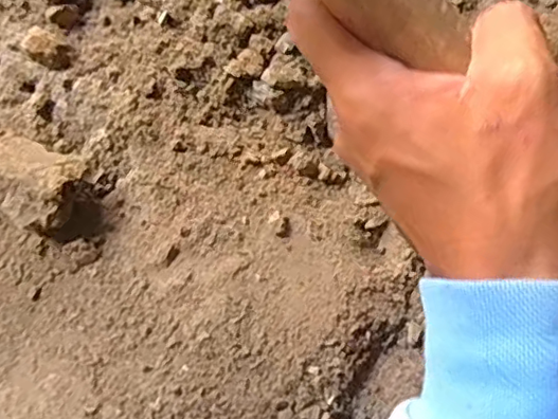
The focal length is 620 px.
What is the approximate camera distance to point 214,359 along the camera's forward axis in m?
0.439

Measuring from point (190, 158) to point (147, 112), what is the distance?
0.051 metres

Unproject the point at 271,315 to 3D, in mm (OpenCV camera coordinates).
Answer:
(-5, 77, 449)

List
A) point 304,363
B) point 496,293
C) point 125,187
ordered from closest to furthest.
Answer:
1. point 496,293
2. point 304,363
3. point 125,187

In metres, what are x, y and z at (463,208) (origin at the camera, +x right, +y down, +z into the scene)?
(0.058, 0.000, 0.194)

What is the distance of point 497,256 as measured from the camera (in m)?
0.192

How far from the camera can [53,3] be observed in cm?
53.6

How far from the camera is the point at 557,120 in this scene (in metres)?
0.185

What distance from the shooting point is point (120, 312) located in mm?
457

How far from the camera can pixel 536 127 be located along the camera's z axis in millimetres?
184

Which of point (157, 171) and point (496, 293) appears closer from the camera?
point (496, 293)

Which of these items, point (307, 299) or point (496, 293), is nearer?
point (496, 293)

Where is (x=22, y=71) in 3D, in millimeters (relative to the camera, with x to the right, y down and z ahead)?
(-207, -112, 518)

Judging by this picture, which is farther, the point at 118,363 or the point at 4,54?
the point at 4,54

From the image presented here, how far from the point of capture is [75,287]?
464mm

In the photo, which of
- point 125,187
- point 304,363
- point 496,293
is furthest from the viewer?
point 125,187

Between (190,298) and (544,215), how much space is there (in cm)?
31.1

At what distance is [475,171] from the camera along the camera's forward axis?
7.51 inches

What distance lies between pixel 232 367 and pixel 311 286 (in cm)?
8.0

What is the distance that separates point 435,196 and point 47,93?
0.405m

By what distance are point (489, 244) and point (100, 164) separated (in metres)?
0.381

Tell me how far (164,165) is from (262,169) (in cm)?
7.5

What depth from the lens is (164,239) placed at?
47.0cm
